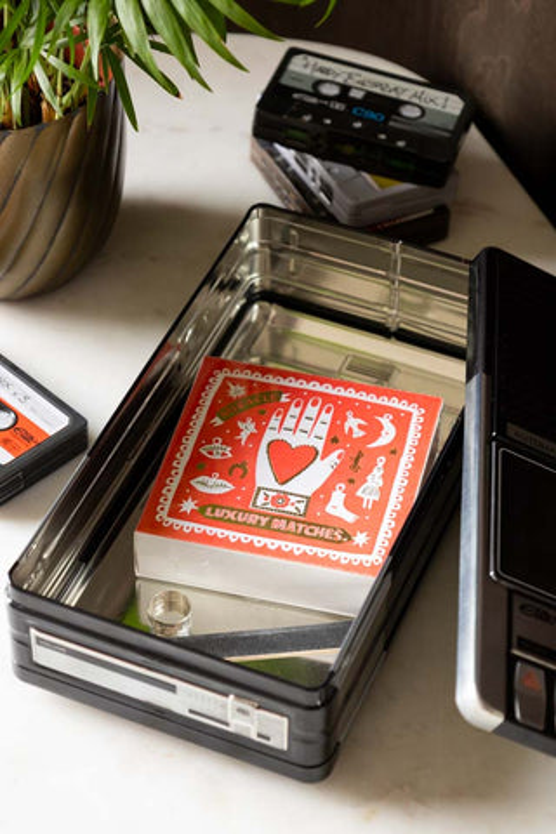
1. Measure longest side of the cassette tape at pixel (364, 117).
roughly 97 millimeters
2. From this photo, how wide is the black cassette storage tin at pixel (103, 503)?
roughly 141 millimeters
3. Please report the distance between the lens and the black cassette storage tin at pixel (103, 503).
roughly 922 millimeters
4. The black cassette storage tin at pixel (103, 503) length?
roughly 217 millimeters
